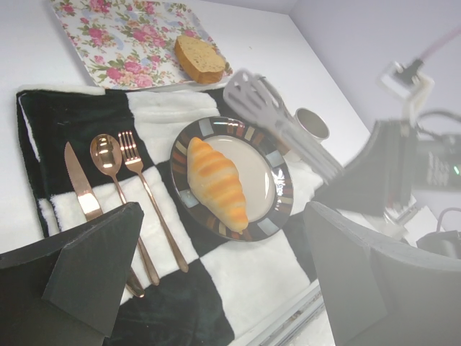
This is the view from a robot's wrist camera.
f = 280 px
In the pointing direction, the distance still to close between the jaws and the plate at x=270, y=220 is 15.0cm.
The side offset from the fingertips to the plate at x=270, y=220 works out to 6.7cm to the right.
